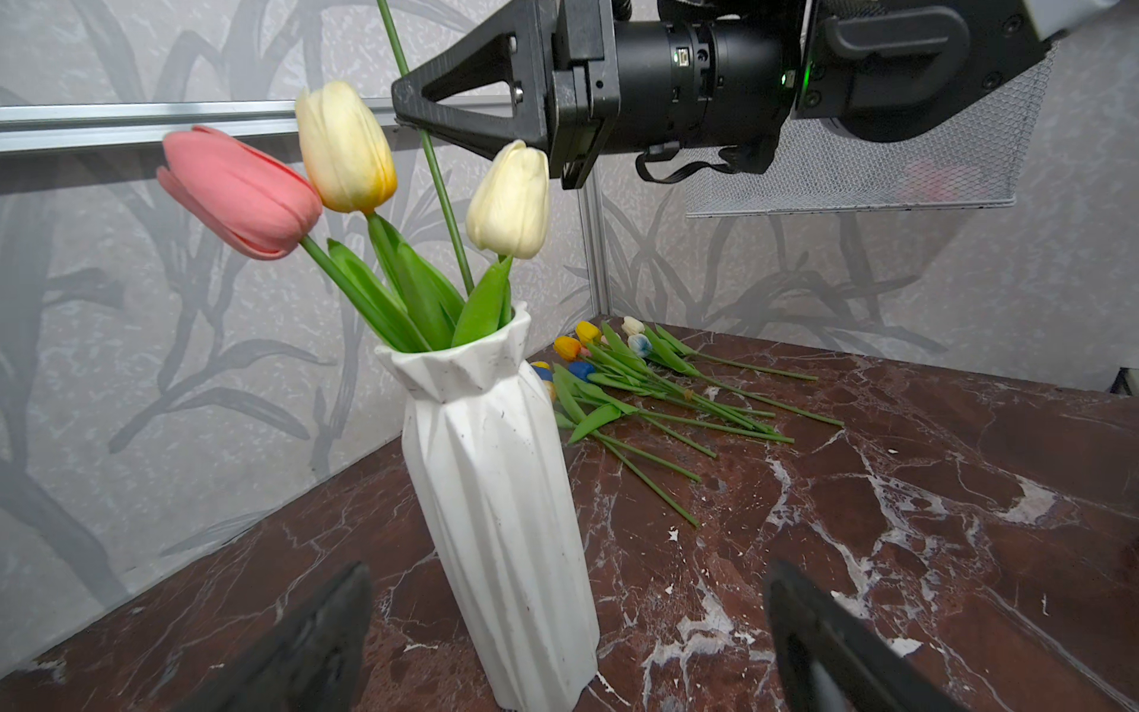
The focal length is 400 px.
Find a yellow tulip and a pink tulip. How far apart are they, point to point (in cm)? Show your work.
Yellow tulip: at (346, 149), depth: about 15.2 cm
Pink tulip: at (251, 199), depth: about 13.4 cm
Gap across the image: about 3.3 cm
Depth gap = 15.2 - 13.4 = 1.8 cm
Total distance = sqrt(gap across the image^2 + depth gap^2) = sqrt(3.3^2 + 1.8^2) = 3.8 cm
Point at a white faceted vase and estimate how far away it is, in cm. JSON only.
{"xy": [484, 458], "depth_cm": 17.8}
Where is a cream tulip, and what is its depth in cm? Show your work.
Location: (508, 213)
Opposite edges: (497, 253), (530, 148)
Size in the image = sqrt((530 - 497)^2 + (253 - 148)^2) = 110 px
Actual size: about 4.5 cm
Distance = focal length * actual size / size in the image = 400 * 4.5 / 110 = 16.4 cm
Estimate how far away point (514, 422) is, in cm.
18.3
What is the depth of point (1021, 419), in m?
0.413
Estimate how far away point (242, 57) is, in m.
0.426
